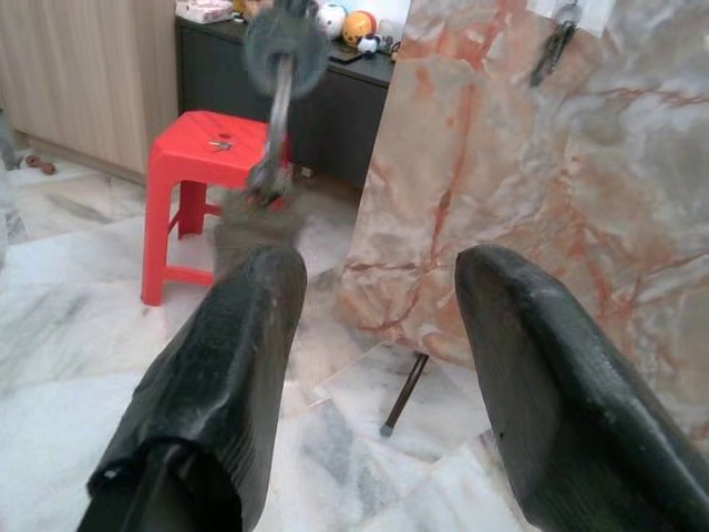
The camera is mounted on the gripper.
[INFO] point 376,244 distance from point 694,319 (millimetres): 553
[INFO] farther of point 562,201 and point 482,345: point 562,201
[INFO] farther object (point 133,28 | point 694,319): point 133,28
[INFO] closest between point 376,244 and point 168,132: point 376,244
